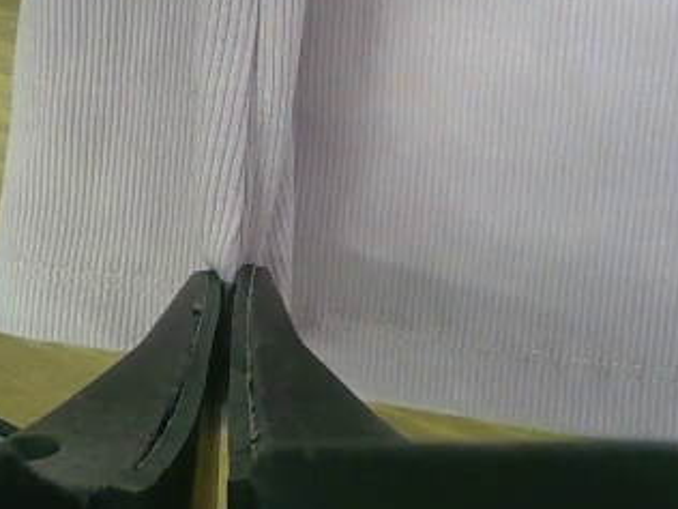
Tell me how much more distant the spot at column 625, row 200 is than the spot at column 196, row 424. Round it.
Answer: 9 centimeters
What depth does the camera see the spot at column 172, row 400 at? Round it.
Answer: 9 centimeters
Find the depth of the spot at column 222, row 217. Round it.
Answer: 15 centimeters
Estimate the distance that separates the spot at column 513, row 263 and the spot at column 569, row 69. Round it.
Answer: 4 centimeters
Depth estimate for the spot at column 569, row 69, please. Round it.
Answer: 17 centimeters
Let me know the depth of the spot at column 513, row 263. Round it.
Answer: 18 centimeters
